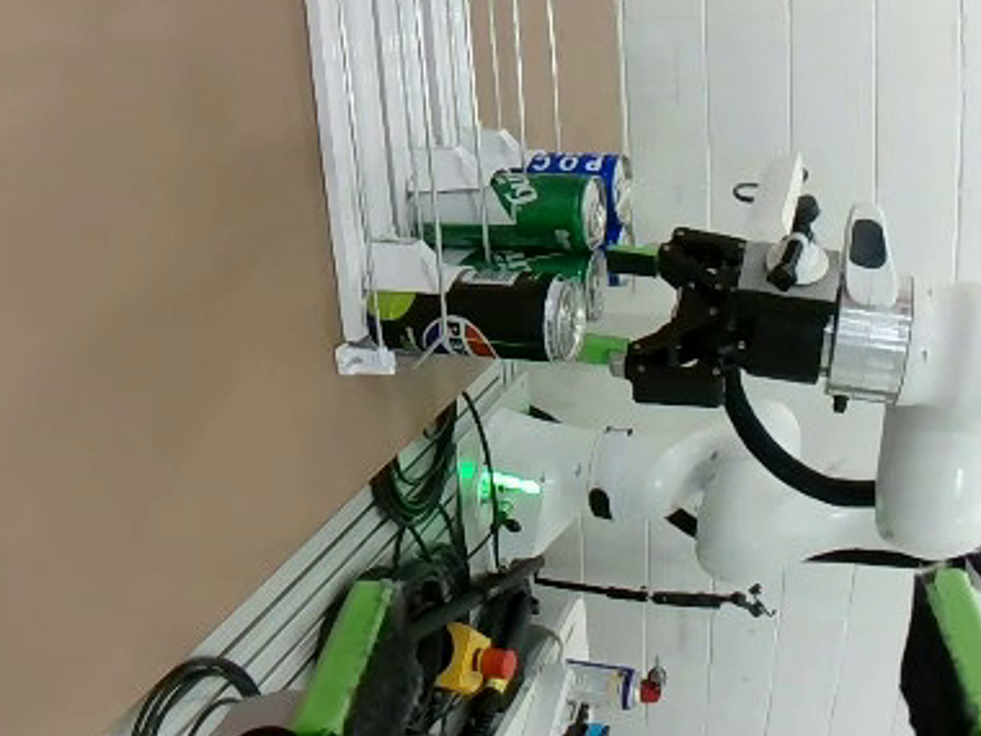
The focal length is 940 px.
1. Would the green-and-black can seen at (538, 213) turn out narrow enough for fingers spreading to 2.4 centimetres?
no
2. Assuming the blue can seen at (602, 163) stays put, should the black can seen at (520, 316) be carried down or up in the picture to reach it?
up
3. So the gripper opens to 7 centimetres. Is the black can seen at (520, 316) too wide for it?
no
